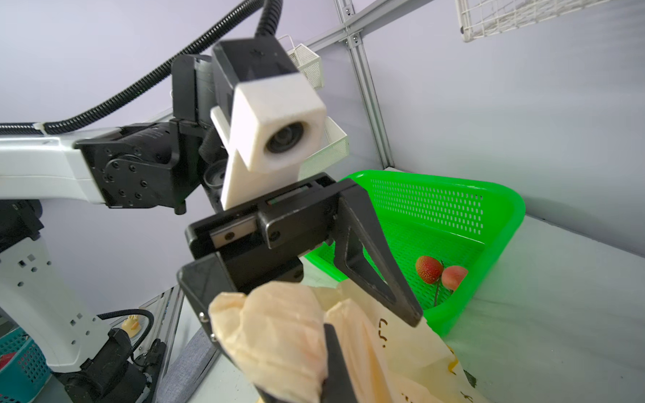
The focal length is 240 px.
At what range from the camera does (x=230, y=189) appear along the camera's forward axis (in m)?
0.131

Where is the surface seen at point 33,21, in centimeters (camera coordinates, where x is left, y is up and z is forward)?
(56.1, 32.7, 44.7)

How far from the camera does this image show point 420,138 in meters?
0.634

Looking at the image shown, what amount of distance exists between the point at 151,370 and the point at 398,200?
0.597 m

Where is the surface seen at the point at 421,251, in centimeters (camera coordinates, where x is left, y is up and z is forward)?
(-18.2, -8.6, 45.9)

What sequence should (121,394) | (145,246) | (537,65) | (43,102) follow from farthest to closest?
(145,246) → (43,102) → (121,394) → (537,65)

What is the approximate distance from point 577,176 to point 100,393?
781mm

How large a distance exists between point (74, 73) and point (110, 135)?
49.5 centimetres

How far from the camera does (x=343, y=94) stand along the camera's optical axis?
0.710m

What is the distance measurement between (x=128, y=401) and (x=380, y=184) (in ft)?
1.984

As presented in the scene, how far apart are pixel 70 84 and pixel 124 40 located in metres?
0.144

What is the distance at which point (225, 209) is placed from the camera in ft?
0.475

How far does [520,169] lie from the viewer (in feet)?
1.422

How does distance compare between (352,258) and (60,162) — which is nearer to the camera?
(352,258)

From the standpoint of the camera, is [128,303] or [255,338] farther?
[128,303]

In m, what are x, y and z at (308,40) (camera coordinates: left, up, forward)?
(0.037, 0.393, 0.629)

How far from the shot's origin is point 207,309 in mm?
106

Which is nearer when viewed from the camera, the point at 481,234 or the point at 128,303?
the point at 481,234

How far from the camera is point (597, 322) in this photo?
0.940 feet

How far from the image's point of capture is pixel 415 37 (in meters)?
0.500

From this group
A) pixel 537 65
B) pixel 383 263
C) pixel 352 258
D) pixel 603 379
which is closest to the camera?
pixel 383 263

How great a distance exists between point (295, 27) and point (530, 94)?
52.2cm

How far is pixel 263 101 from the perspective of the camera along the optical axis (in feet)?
0.270
